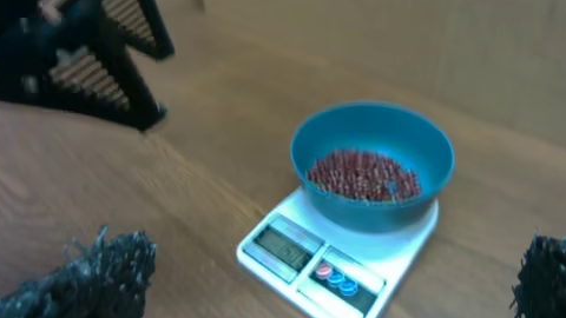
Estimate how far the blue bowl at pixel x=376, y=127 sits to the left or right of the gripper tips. 1.6 inches to the right.
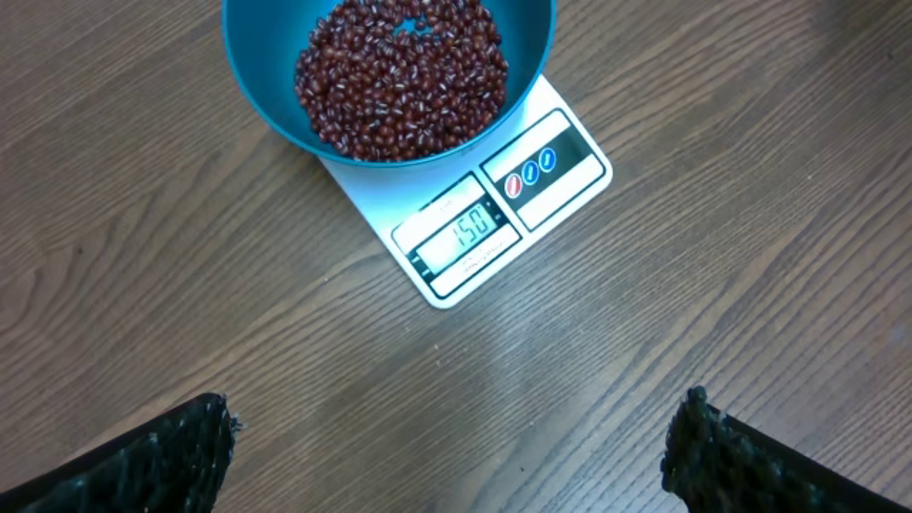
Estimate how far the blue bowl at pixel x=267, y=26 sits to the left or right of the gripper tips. 4.2 inches to the left.
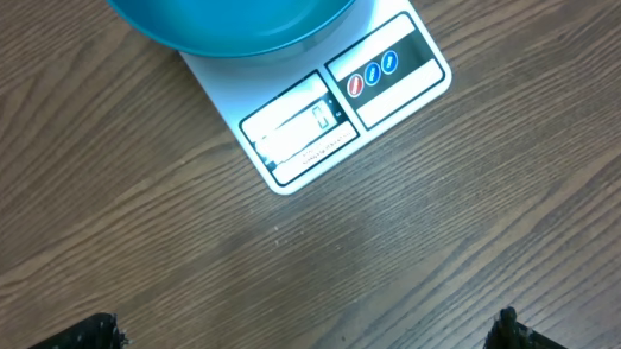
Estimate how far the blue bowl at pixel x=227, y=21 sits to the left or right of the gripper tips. 2.1 inches to the left.
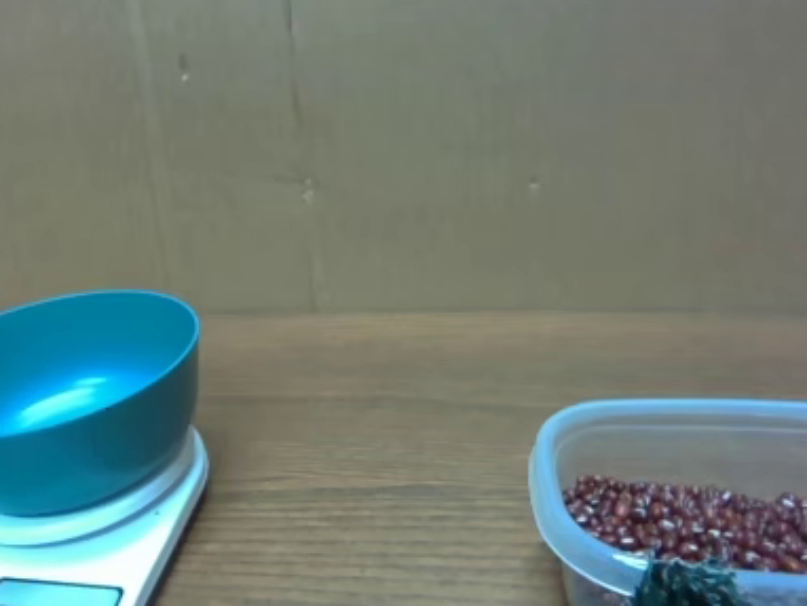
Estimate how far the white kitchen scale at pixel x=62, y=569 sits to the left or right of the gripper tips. 4.7 inches to the left.
